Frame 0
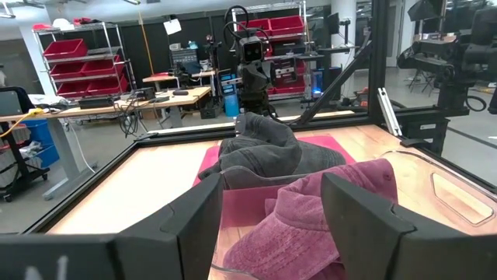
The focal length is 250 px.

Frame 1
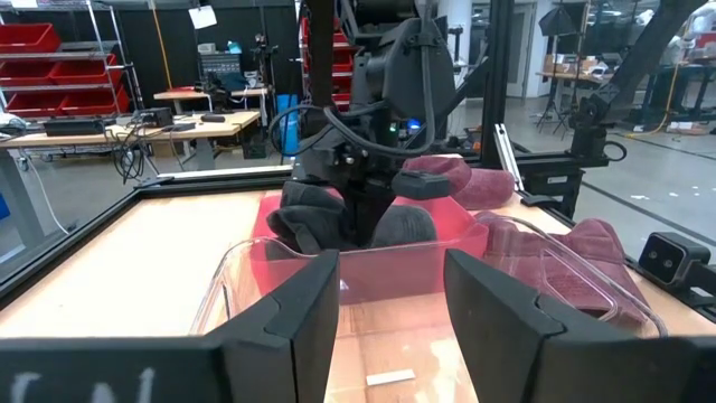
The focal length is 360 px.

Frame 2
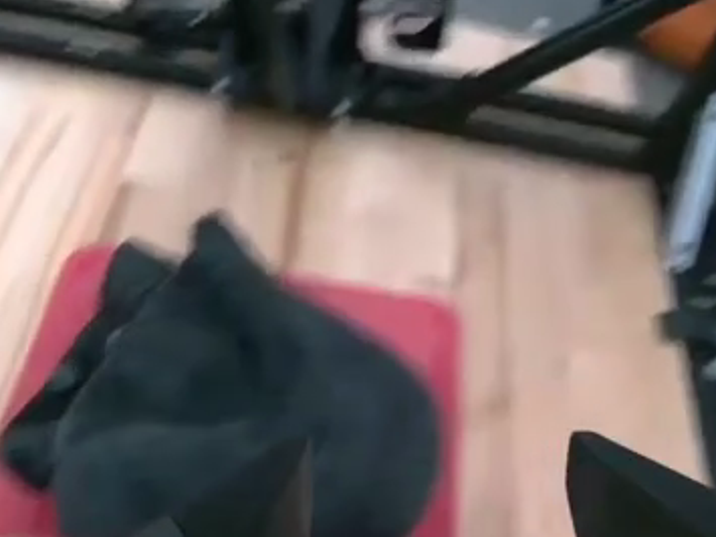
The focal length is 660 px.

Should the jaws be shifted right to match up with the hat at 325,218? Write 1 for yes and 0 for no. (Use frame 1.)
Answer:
0
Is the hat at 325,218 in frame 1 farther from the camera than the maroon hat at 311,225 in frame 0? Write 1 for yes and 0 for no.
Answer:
1
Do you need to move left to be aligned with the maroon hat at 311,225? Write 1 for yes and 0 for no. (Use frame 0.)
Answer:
0
